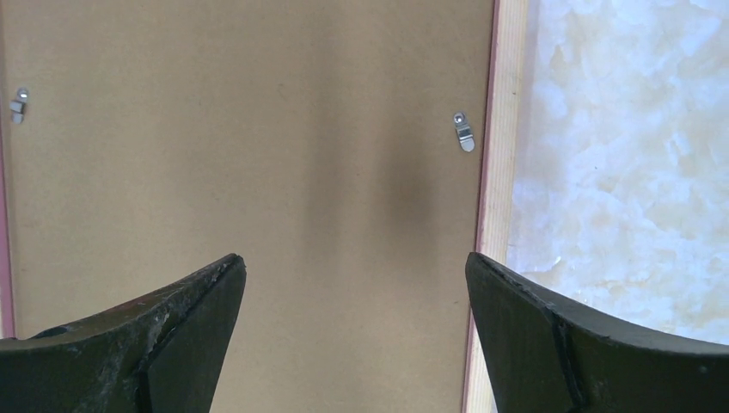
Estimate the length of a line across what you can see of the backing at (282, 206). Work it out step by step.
Actual span: about 31.6 cm
Edge pixels: (9, 206), (475, 206)
Span in pixels = 475 - 9 = 466 px
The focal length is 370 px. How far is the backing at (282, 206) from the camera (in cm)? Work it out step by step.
Distance from the camera = focal length * actual span / span in pixels = 370 * 31.6 / 466 = 25.1 cm
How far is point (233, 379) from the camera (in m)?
0.257
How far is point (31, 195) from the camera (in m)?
0.252
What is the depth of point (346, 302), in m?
0.245
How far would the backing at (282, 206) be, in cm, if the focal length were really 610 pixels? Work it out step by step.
Distance from the camera = focal length * actual span / span in pixels = 610 * 31.6 / 466 = 41.4 cm
